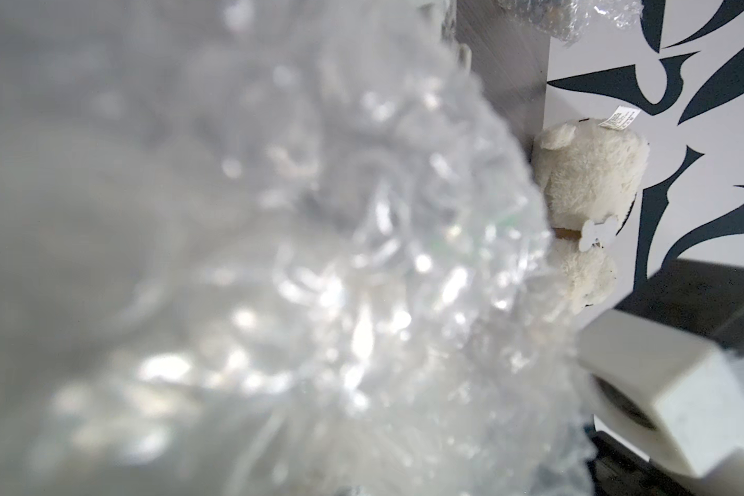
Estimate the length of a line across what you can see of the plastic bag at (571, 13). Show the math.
True span ≈ 9.9 cm
Edge pixels: (512, 13), (640, 13)
Apparent span = 640 - 512 = 128 px
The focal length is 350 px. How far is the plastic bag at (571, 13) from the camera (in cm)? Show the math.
Depth = focal length × true span / apparent span = 350 × 9.9 / 128 = 27.1 cm
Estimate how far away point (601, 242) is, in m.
0.420
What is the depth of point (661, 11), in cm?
48.1
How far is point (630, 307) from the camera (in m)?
0.090
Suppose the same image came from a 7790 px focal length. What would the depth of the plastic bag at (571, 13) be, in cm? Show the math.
Depth = focal length × true span / apparent span = 7790 × 9.9 / 128 = 602.5 cm
